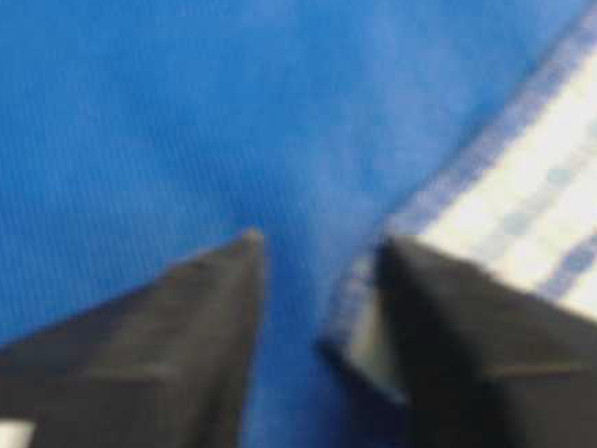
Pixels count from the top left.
Along the viewing direction, how far away is the spot at [558, 15]?
A. 171 millimetres
B. 357 millimetres
A.
how far apart the spot at [500, 226] and the spot at [555, 258]
I need it in mm. A rough figure will do.
11 millimetres.
What is the distance between the camera and the spot at [104, 182]?
A. 255 millimetres
B. 159 millimetres
B.
Depth estimate for the spot at [555, 258], please.
A. 156 millimetres
B. 243 millimetres
A.
Tell me the distance from the camera to the spot at [465, 33].
A. 333 millimetres
B. 87 millimetres
C. 650 millimetres
D. 170 millimetres
D.
Find the distance between the spot at [52, 53] and the camera.
A. 268 millimetres
B. 64 millimetres
C. 166 millimetres
D. 103 millimetres
C.
Give the depth of the spot at [500, 226] relative to the camera.
A. 158 millimetres
B. 259 millimetres
A.
how far apart the spot at [465, 33] and the spot at [52, 53]
A. 120 millimetres
B. 179 millimetres
C. 80 millimetres
D. 269 millimetres
C.
